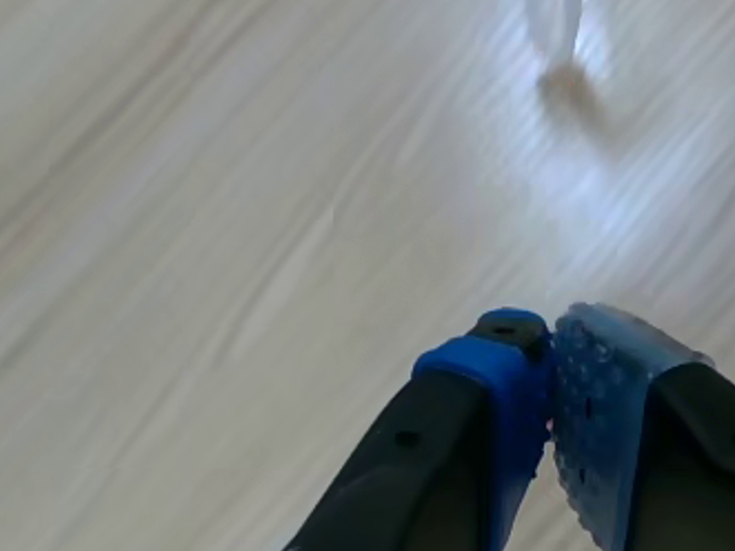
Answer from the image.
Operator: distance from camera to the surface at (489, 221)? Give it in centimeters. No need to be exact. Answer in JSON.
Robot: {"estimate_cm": 27}
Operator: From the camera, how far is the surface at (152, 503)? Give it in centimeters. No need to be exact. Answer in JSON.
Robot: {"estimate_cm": 27}
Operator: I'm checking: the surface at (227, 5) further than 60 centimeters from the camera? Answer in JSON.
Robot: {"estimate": false}
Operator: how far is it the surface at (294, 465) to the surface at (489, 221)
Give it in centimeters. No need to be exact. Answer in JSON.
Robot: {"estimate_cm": 9}
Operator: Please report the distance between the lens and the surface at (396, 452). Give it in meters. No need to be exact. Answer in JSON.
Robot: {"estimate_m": 0.09}
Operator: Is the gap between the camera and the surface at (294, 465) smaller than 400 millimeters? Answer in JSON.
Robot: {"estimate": true}
